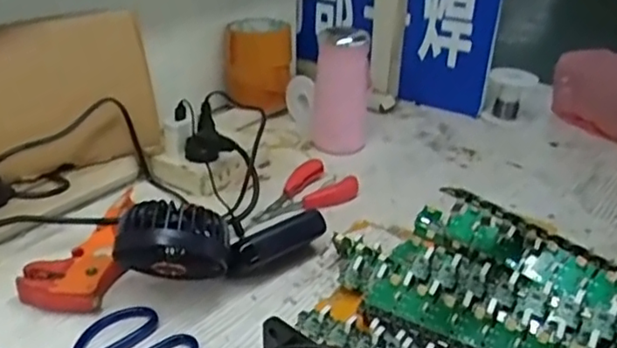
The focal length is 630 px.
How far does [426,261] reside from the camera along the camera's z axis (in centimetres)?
48.2

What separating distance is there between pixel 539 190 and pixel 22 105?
20.68 inches

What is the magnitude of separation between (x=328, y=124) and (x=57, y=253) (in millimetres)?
329

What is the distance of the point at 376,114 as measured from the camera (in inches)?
32.52

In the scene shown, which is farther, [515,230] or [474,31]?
[474,31]

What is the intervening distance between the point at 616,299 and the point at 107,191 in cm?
46.7

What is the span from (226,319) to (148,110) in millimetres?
264

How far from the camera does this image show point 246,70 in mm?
780

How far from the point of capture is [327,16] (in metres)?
0.923

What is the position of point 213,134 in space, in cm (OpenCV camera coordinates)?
(-10.4, -4.4, 69.7)

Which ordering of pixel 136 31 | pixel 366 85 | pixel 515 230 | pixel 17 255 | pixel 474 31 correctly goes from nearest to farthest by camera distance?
pixel 515 230, pixel 17 255, pixel 136 31, pixel 366 85, pixel 474 31

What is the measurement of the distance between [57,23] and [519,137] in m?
0.539

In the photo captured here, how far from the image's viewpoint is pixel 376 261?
0.512m

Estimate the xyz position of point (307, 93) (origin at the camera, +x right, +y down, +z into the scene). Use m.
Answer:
(-0.002, -0.102, 0.796)

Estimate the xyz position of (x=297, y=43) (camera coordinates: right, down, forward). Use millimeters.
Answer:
(-16, -197, 955)

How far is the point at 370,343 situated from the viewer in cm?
45.2

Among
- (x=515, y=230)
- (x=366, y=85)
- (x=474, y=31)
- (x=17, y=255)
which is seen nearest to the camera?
(x=515, y=230)

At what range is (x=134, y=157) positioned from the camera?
65.8 centimetres

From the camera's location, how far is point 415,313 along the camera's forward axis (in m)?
0.449

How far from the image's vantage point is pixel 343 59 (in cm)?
69.9

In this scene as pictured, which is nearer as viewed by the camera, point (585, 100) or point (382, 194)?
point (382, 194)

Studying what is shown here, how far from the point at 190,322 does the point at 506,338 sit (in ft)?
0.757

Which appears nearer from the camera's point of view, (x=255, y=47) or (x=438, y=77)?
(x=255, y=47)
